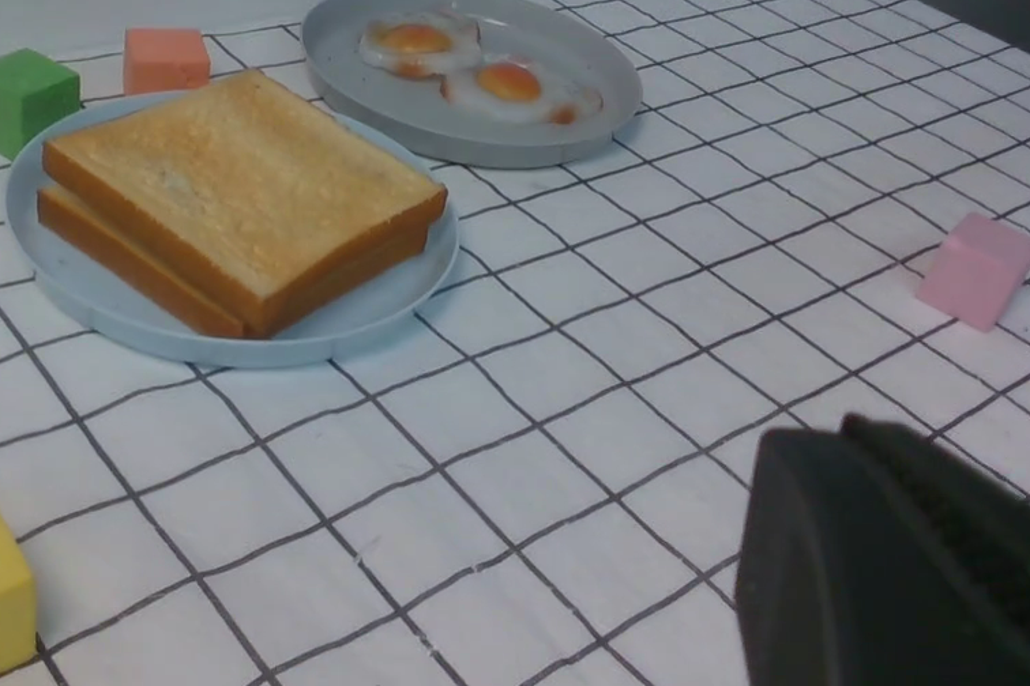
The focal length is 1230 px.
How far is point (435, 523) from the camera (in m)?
0.408
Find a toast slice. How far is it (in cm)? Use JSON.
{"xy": [237, 184], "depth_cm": 48.0}
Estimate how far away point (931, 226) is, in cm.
62.6
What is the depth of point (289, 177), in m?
0.491
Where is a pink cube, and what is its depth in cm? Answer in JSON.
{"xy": [982, 262], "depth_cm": 54.3}
